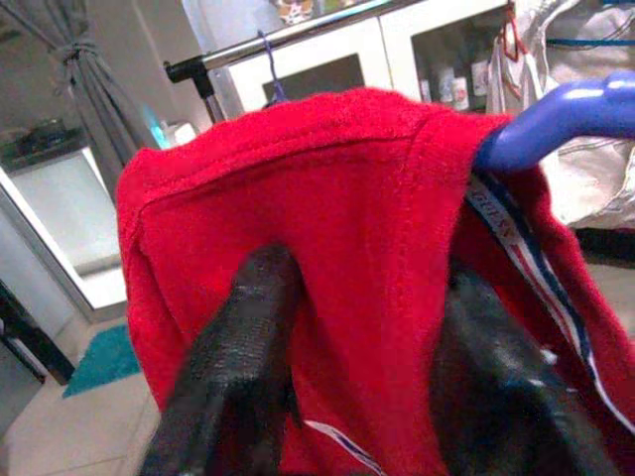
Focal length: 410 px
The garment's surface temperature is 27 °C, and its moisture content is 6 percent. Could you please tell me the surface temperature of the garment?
The garment's surface temperature is 27 °C.
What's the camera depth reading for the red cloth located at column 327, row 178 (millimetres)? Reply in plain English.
The depth is 77 millimetres.
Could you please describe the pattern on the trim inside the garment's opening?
Dark, white and red stripes with lettering
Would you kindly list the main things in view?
In view are a red garment, a blue-purple hanger, a metal rail, a grey curtain, white cabinets, a teal mat and dark gripper fingers.
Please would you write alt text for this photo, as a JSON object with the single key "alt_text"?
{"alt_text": "A red garment hanging on a blue-purple hanger in a room, with dark gripper fingers in front of it."}
